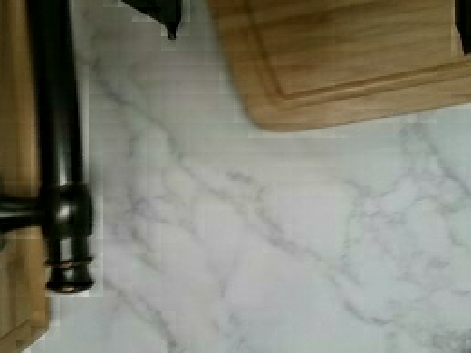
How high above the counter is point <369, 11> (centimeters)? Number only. 1.6
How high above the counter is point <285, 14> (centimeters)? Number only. 1.7
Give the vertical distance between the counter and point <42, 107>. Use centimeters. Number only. 9.3
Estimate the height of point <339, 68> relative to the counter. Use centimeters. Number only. 1.6
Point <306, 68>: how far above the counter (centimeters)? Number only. 1.7
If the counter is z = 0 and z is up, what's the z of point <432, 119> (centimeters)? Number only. 0.0
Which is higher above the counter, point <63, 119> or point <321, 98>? point <63, 119>
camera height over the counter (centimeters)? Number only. 36.4
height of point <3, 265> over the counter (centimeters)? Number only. 6.0
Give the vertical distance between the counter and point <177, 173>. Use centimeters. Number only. 0.0
